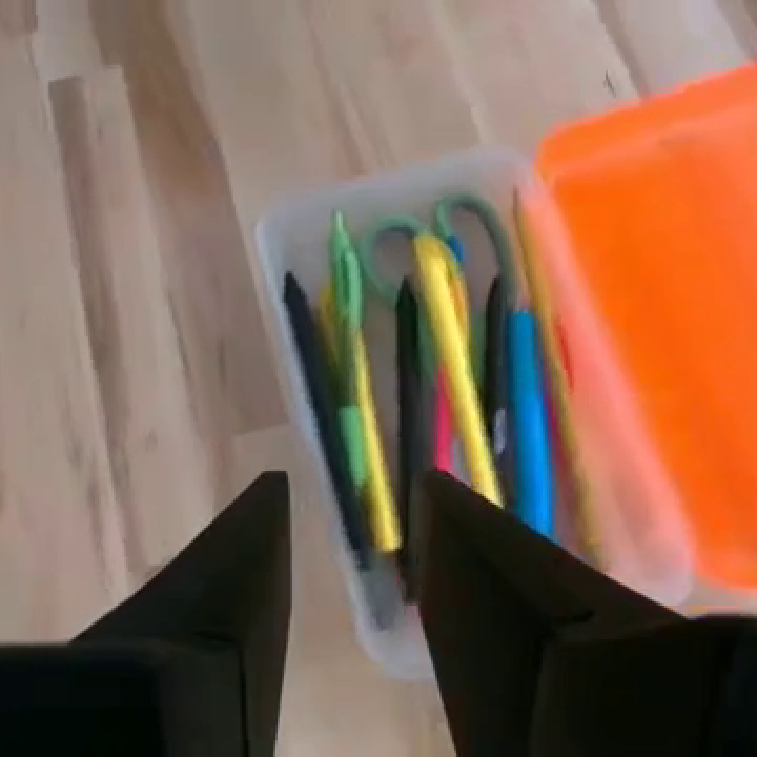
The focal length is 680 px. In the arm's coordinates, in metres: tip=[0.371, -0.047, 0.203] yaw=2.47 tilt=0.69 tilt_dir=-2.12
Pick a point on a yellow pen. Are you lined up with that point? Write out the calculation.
Yellow pen: pixel (430, 249)
Going straight down, the gripper lands at: (352, 566)
Error right in the picture ~ 0.039 m
Error up in the picture ~ 0.137 m
Picture right, in the arm's axes = (cos(yaw), sin(yaw)) = (cos(2.47), sin(2.47)) = (-0.783, 0.622)
Picture up, in the arm's axes = (-sin(yaw), cos(yaw)) = (-0.622, -0.783)
Move = error right * picture right + error up * picture up = 0.039 * (-0.783, 0.622) + 0.137 * (-0.622, -0.783) = (-0.116, -0.083) m
Target = tip + move = (0.371, -0.047) + (-0.116, -0.083) = (0.255, -0.130) m
Length of the move = sqrt((-0.116)**2 + (-0.083)**2) = 0.143 m
Lined up (within 0.02 m)? 0.143 >= 0.02, so no
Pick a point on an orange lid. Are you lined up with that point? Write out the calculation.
Orange lid: pixel (743, 207)
Going straight down, the gripper lands at: (352, 566)
Error right in the picture ~ 0.190 m
Error up in the picture ~ 0.165 m
Picture right, in the arm's axes = (cos(yaw), sin(yaw)) = (cos(2.47), sin(2.47)) = (-0.783, 0.622)
Picture up, in the arm's axes = (-sin(yaw), cos(yaw)) = (-0.622, -0.783)
Move = error right * picture right + error up * picture up = 0.190 * (-0.783, 0.622) + 0.165 * (-0.622, -0.783) = (-0.251, -0.011) m
Target = tip + move = (0.371, -0.047) + (-0.251, -0.011) = (0.120, -0.058) m
Length of the move = sqrt((-0.251)**2 + (-0.011)**2) = 0.251 m
Lined up (within 0.02 m)? 0.251 >= 0.02, so no
